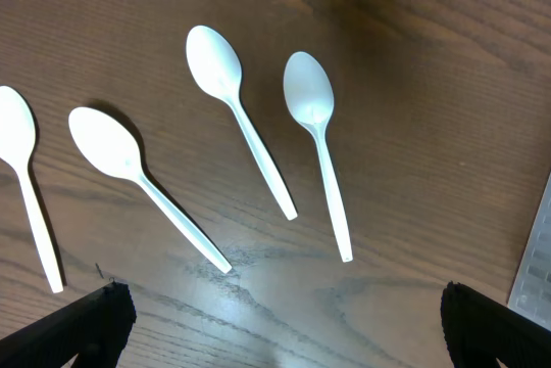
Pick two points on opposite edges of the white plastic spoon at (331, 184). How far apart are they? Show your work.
Actual span ≈ 17.0 cm
Edge pixels: (298, 52), (350, 260)
Span in the image = √((350 − 298)² + (260 − 52)²) = 214 px
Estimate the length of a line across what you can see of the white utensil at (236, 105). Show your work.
Actual span ≈ 15.7 cm
Edge pixels: (193, 28), (292, 202)
Span in the image = √((292 − 193)² + (202 − 28)²) = 200 px
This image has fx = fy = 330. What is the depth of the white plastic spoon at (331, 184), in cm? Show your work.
Distance = focal length × actual span ÷ span in the image = 330 × 17.0 ÷ 214 = 26.2 cm
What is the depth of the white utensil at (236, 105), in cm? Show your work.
Distance = focal length × actual span ÷ span in the image = 330 × 15.7 ÷ 200 = 25.9 cm
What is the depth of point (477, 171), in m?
0.26
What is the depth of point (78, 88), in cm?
26.0
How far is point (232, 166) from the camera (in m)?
0.26
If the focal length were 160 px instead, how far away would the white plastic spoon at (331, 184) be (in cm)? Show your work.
Distance = focal length × actual span ÷ span in the image = 160 × 17.0 ÷ 214 = 12.7 cm
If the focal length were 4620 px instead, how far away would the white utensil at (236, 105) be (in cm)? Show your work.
Distance = focal length × actual span ÷ span in the image = 4620 × 15.7 ÷ 200 = 362.7 cm
